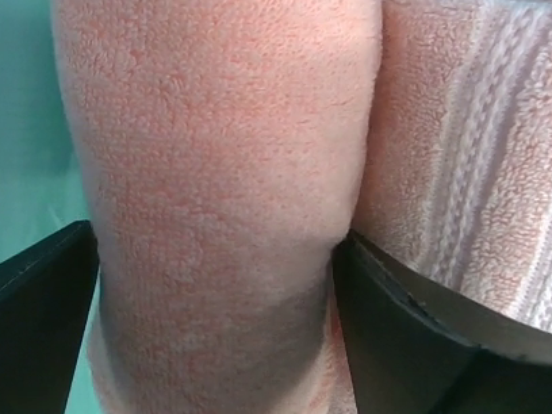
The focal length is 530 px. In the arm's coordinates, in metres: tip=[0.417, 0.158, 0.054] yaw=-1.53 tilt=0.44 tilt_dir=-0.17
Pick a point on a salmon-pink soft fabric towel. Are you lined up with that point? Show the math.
Salmon-pink soft fabric towel: pixel (217, 29)
Where the gripper would land: (213, 237)
Offset right in the picture ≈ 0.000 m
Offset up in the picture ≈ 0.063 m
Picture right, in the arm's axes = (cos(yaw), sin(yaw)) = (cos(-1.53), sin(-1.53)) = (0.041, -0.999)
Picture up, in the arm's axes = (-sin(yaw), cos(yaw)) = (0.999, 0.041)
Move = offset right × picture right + offset up × picture up = 0.000 × (0.041, -0.999) + 0.063 × (0.999, 0.041) = (0.063, 0.003) m
Goal = tip + move = (0.417, 0.158) + (0.063, 0.003) = (0.480, 0.161) m
Distance to move = √(0.063² + 0.003²) = 0.063 m
Lined up (within 0.02 m)? 0.063 ≥ 0.02, so no
